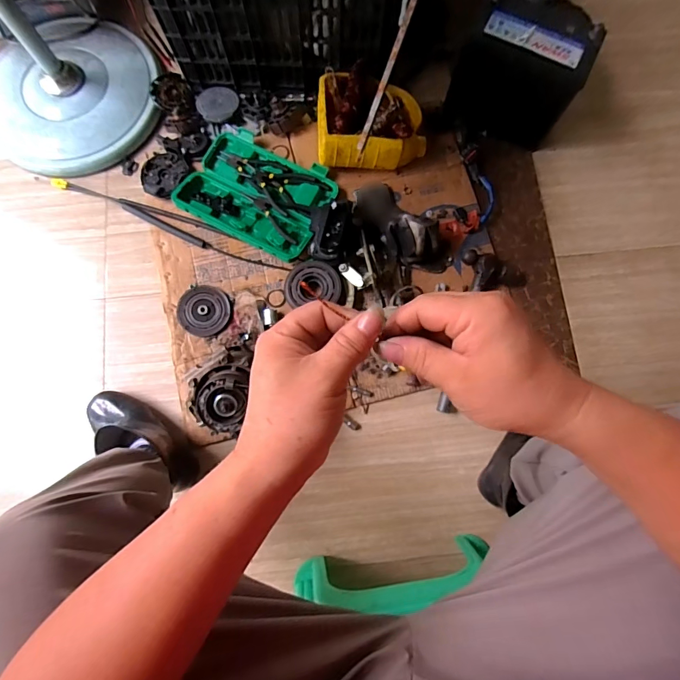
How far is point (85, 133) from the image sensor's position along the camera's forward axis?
0.911m

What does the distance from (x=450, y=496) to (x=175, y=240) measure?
0.763 metres

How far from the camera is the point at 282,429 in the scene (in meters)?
0.230

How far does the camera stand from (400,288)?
811 millimetres

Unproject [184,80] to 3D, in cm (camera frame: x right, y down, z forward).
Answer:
(-36.3, -60.8, 95.2)

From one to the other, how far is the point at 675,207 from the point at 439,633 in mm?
1022

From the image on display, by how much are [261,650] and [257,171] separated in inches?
32.53

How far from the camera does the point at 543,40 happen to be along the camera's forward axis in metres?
0.738

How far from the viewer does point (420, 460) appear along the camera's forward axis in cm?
79.4

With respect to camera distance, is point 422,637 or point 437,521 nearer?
point 422,637

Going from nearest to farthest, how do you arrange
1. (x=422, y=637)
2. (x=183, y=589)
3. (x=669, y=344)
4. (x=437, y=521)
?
(x=183, y=589) → (x=422, y=637) → (x=437, y=521) → (x=669, y=344)

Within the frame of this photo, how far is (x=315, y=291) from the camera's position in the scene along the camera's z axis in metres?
0.809

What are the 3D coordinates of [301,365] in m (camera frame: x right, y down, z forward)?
(-0.023, 0.015, 0.243)

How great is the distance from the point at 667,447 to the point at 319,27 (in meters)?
0.911

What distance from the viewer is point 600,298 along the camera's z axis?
2.823 ft

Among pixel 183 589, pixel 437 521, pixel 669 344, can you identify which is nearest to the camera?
pixel 183 589

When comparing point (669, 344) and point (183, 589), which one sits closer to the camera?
point (183, 589)

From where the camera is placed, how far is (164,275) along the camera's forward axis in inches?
33.46

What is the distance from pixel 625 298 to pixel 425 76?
0.667 m

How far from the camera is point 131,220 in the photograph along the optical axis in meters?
0.884

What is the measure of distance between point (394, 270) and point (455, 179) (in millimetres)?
265

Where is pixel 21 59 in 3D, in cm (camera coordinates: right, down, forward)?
(-74.4, -65.6, 95.3)

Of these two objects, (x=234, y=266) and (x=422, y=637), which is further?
(x=234, y=266)
